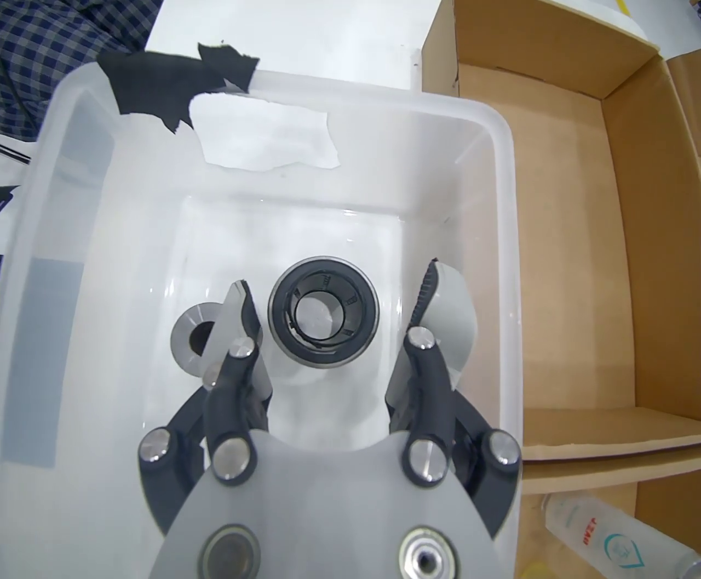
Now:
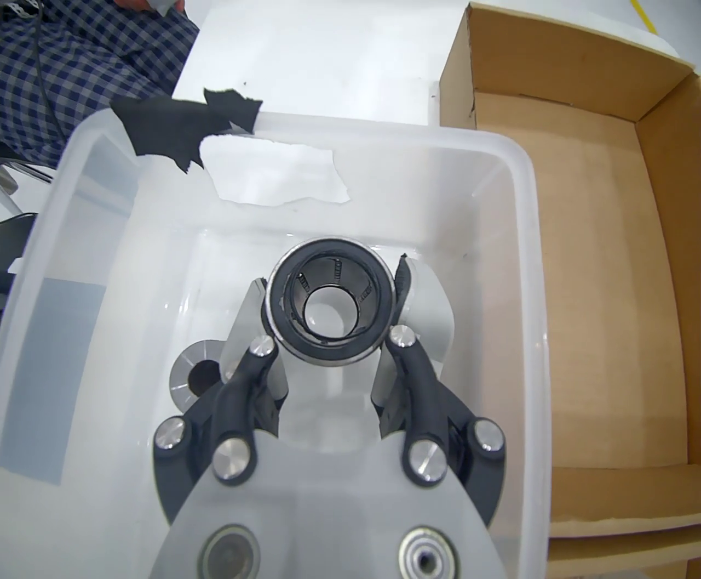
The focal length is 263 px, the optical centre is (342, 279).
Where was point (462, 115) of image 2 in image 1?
[445, 85]
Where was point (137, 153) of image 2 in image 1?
[121, 112]
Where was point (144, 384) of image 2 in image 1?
[136, 352]
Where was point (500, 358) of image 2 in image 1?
[479, 306]
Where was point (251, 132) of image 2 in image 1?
[245, 91]
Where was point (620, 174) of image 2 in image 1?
[585, 149]
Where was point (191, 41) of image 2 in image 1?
out of view
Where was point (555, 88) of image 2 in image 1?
[530, 63]
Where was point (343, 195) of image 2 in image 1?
[333, 160]
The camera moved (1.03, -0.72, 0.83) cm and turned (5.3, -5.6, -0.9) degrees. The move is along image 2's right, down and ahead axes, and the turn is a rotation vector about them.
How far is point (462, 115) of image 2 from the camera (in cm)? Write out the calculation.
Match in image 1: (445, 85)
Lens distortion: too large to triangulate
Depth by eye ≈ 17.0 cm
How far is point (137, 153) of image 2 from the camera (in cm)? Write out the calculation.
Match in image 1: (121, 112)
Lens distortion: too large to triangulate
Depth by eye ≈ 12.7 cm
